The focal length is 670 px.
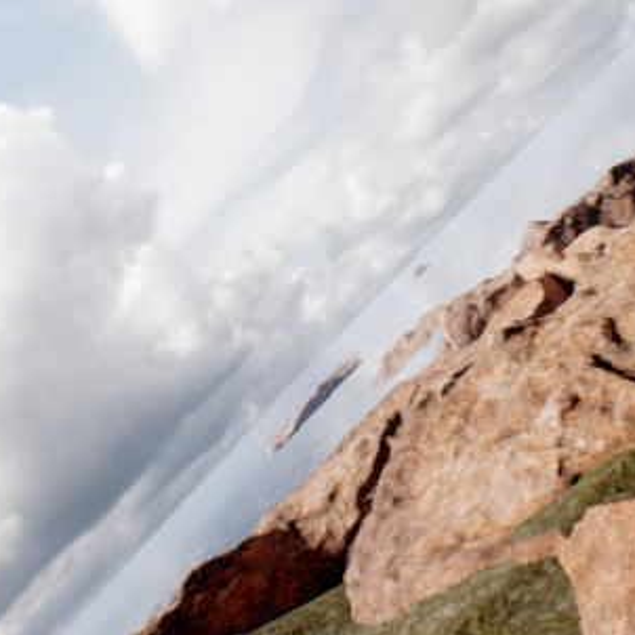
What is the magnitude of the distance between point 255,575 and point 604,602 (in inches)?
1720

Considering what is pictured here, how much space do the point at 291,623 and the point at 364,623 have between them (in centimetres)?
915

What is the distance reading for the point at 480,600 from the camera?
29055 millimetres

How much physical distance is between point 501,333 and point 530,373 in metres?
17.4

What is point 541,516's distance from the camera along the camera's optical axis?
113 feet

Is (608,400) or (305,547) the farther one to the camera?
(305,547)

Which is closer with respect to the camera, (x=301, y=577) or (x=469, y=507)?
(x=469, y=507)

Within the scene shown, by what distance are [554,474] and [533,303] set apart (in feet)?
149

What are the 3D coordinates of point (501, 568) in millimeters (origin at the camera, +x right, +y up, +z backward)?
(7740, -10483, -30929)

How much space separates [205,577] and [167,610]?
176 inches

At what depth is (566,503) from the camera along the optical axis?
110 ft

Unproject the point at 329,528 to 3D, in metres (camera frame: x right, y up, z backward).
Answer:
(0.90, -20.35, -69.77)

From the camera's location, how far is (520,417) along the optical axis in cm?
4690

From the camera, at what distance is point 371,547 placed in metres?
49.2

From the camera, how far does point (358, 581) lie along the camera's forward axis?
46.4m

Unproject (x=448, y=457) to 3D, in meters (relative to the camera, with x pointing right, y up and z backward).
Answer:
(10.00, -10.46, -54.71)

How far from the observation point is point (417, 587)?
121 ft

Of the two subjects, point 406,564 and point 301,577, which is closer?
point 406,564

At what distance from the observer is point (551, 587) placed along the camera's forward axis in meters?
26.4

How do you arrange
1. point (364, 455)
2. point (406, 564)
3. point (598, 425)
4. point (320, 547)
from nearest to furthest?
point (598, 425) < point (406, 564) < point (320, 547) < point (364, 455)

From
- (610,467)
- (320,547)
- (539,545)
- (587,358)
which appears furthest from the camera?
(320,547)

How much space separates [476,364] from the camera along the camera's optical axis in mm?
67653

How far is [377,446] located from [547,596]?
51954 mm
